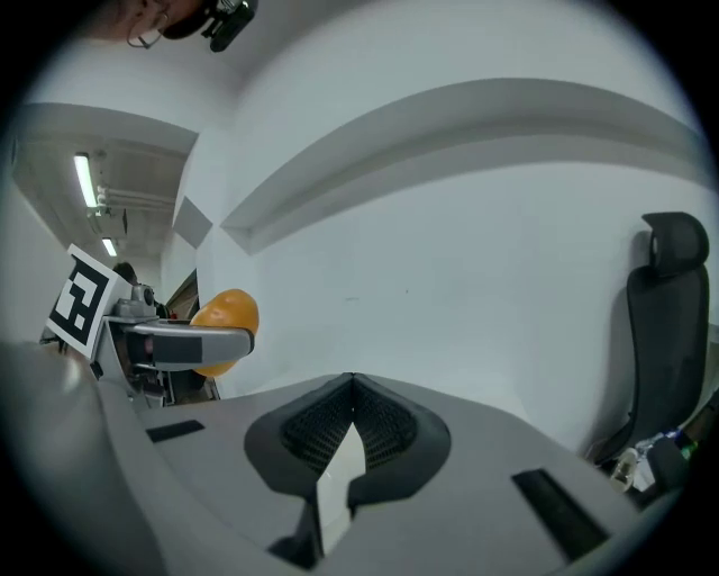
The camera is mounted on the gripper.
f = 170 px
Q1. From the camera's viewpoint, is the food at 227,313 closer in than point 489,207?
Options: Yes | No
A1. Yes

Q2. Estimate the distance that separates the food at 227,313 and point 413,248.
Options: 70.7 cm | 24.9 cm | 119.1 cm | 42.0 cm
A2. 42.0 cm

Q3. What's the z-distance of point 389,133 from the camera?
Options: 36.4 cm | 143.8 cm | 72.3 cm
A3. 36.4 cm

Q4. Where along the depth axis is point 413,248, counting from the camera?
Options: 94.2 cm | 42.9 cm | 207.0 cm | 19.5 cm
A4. 42.9 cm

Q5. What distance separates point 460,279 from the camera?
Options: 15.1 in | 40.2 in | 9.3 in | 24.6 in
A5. 15.1 in

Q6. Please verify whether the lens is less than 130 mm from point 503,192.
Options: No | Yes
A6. No

